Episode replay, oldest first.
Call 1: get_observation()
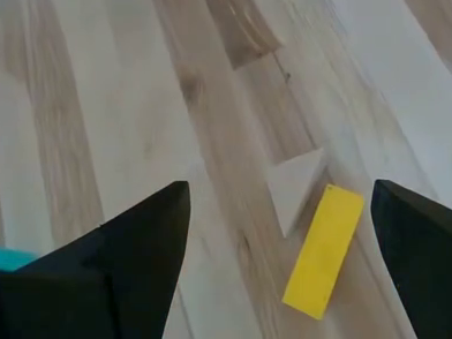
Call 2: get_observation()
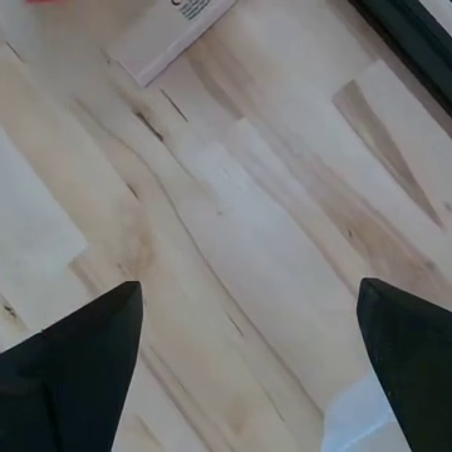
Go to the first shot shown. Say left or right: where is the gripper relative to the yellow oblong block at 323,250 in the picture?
left
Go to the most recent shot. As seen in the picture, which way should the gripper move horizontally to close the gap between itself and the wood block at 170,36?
left
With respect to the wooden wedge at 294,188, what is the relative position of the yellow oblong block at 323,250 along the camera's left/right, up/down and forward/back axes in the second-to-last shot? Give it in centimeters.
right by 1.7; down by 3.6; back by 0.2
